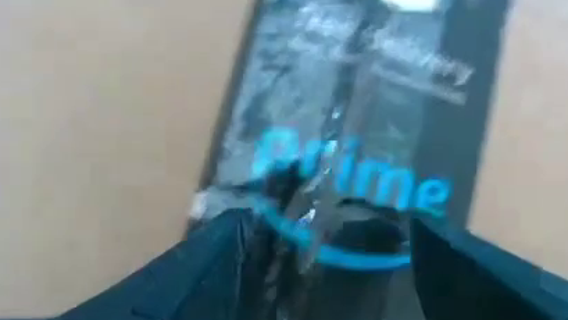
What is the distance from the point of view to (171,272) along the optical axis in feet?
0.231

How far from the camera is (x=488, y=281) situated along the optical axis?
0.231 feet

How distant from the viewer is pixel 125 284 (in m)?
0.067

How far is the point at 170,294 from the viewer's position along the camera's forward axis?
63mm

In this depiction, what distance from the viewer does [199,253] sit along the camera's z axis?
0.255 ft

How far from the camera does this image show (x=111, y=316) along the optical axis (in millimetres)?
57

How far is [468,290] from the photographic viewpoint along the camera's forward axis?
0.076 m

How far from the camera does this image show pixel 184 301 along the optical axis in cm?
6.3

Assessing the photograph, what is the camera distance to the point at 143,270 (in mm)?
71
